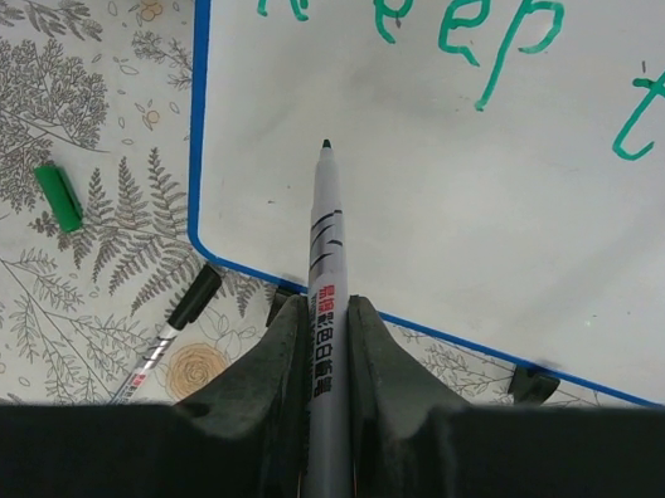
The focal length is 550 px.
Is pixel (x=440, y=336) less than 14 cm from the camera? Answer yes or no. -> no
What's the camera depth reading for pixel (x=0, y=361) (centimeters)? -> 33.0 cm
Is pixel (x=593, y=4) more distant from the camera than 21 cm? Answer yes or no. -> no
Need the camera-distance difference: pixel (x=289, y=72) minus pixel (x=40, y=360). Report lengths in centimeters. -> -12.2 cm
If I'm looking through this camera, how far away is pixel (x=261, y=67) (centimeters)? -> 20.9 cm
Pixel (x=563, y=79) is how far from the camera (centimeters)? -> 18.5 cm
